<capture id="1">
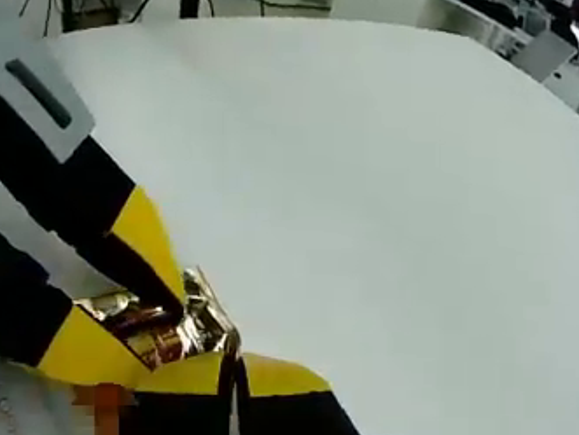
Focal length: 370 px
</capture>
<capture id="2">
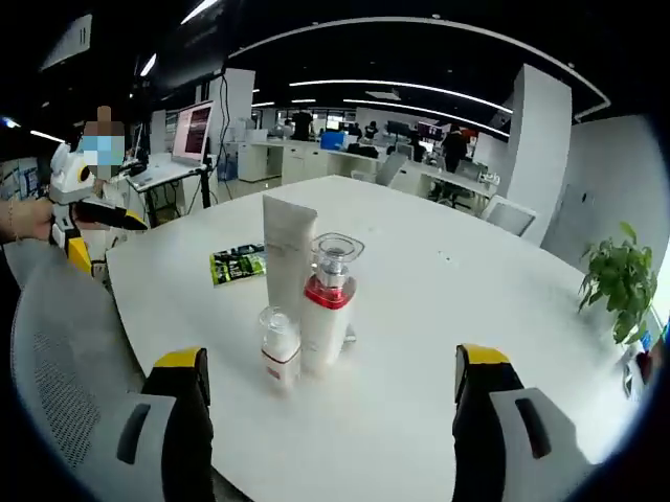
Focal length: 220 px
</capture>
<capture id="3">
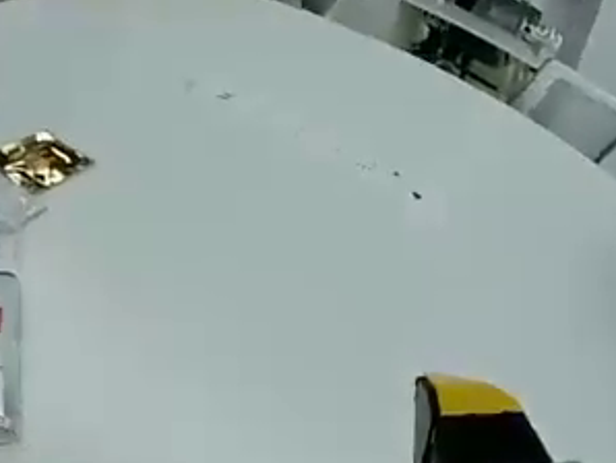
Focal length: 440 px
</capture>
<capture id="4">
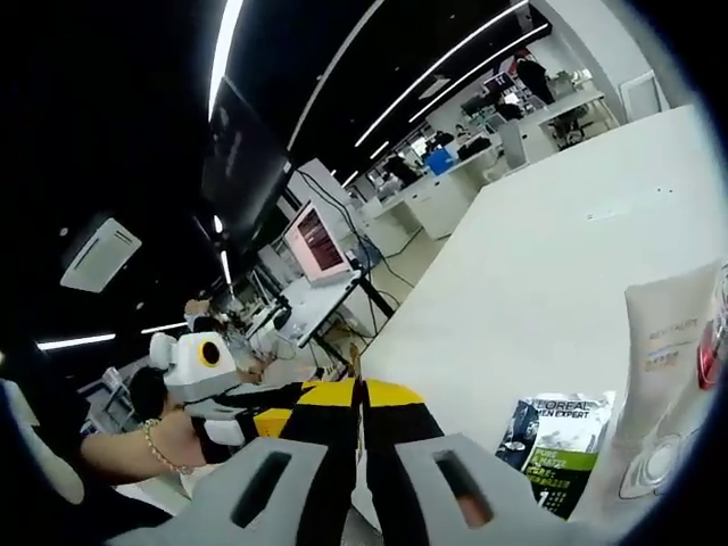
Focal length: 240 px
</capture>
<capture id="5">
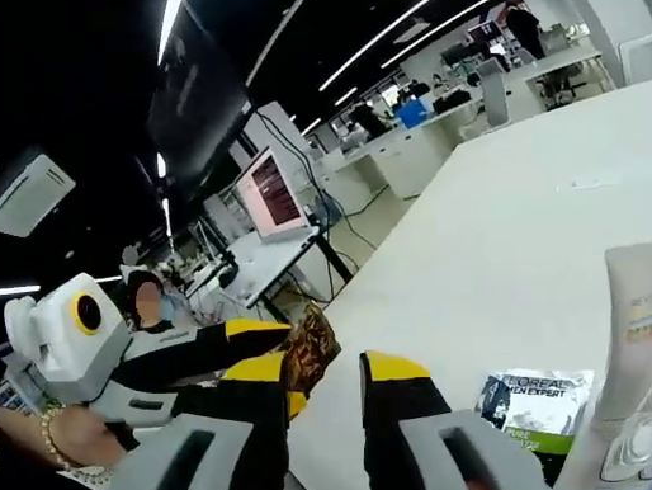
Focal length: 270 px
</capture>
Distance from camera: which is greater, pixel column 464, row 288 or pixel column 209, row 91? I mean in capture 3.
pixel column 209, row 91
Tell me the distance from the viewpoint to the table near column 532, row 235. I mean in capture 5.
33.7cm
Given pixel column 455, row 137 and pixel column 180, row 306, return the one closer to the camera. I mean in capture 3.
pixel column 180, row 306
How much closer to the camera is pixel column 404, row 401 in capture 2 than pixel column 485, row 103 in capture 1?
21.6cm
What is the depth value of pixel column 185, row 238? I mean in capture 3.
28.4cm
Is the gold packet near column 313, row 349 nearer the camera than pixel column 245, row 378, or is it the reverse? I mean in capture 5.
pixel column 245, row 378
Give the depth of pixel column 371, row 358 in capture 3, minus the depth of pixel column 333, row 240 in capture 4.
-38.3cm
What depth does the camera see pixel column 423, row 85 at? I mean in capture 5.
464.1cm
